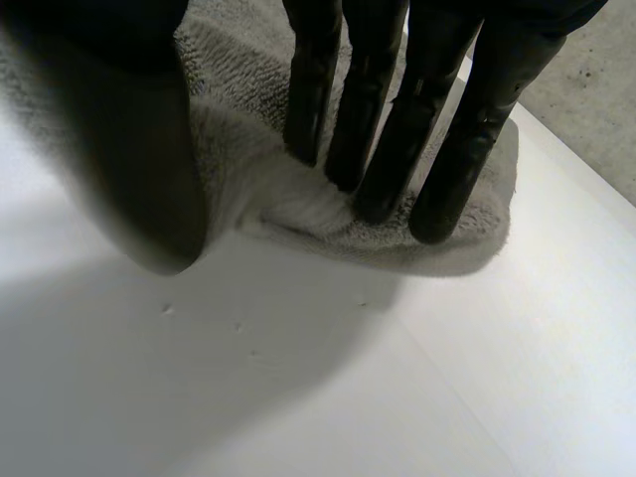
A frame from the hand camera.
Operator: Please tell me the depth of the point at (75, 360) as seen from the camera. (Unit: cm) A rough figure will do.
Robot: 8 centimetres.
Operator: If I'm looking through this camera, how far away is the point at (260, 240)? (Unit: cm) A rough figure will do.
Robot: 13 centimetres.
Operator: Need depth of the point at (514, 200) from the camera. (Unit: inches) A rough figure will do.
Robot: 11 inches.
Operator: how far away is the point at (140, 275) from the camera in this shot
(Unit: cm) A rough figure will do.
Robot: 10 centimetres.
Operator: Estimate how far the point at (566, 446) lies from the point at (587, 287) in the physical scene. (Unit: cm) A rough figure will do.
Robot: 14 centimetres.
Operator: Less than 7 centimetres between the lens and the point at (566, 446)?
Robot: No.
